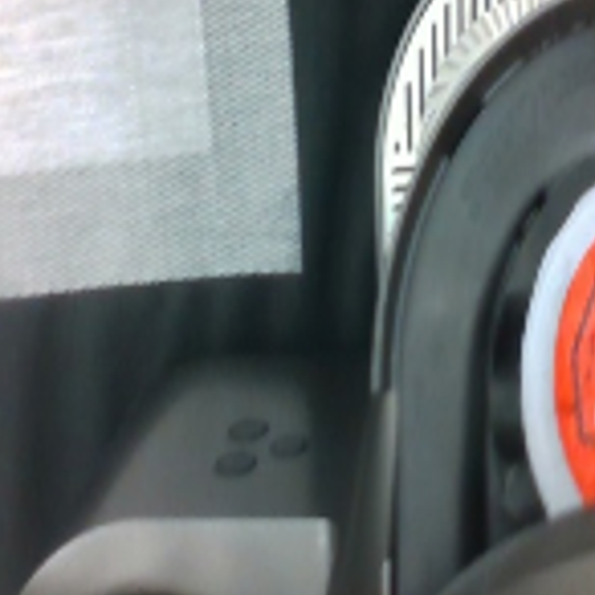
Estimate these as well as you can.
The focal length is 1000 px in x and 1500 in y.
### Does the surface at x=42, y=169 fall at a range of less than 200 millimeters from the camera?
nope

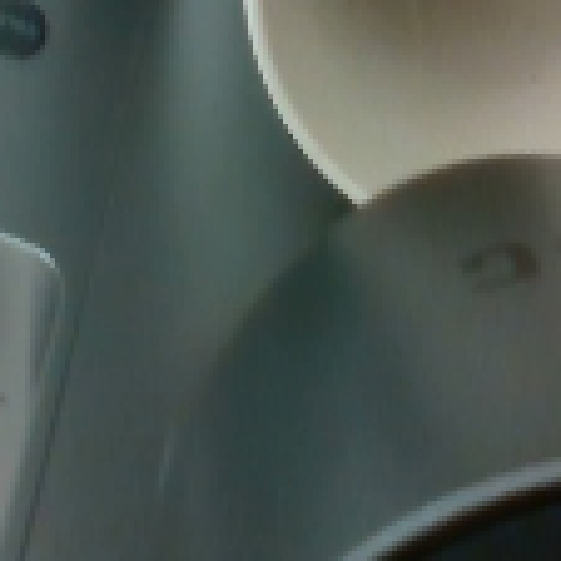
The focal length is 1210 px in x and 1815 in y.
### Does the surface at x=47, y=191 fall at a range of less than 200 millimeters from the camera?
nope

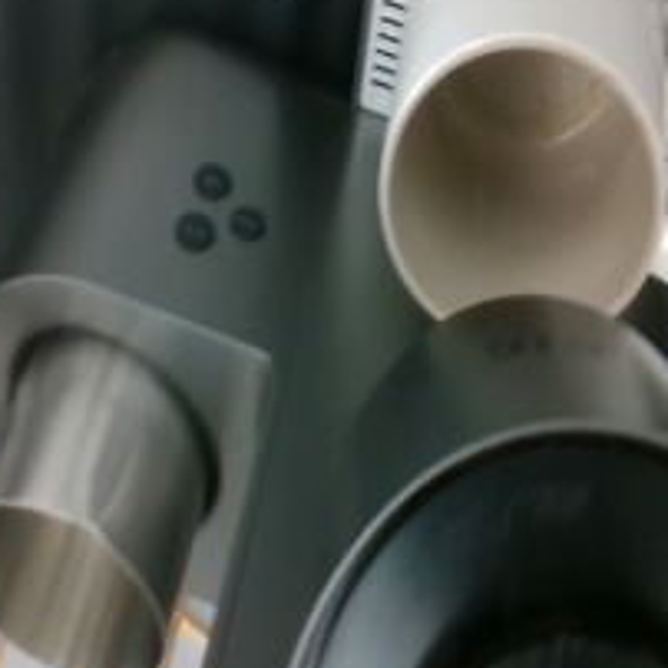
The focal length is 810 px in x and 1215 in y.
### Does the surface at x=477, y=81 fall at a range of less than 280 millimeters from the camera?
nope

